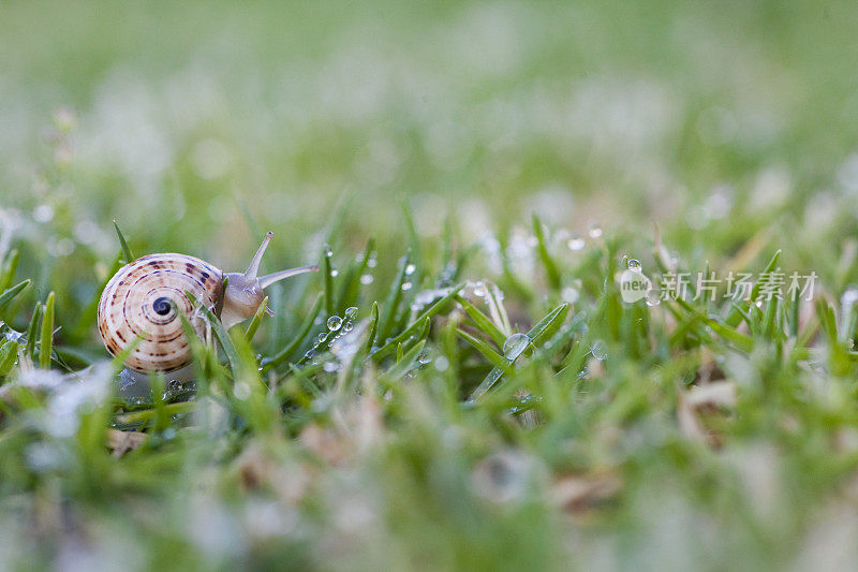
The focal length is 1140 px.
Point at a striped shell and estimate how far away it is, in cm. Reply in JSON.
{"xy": [156, 308], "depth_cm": 13.7}
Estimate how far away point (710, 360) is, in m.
0.140
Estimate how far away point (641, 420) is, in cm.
12.5
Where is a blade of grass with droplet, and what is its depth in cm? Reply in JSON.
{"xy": [534, 340], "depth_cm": 14.0}
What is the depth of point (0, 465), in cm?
12.3
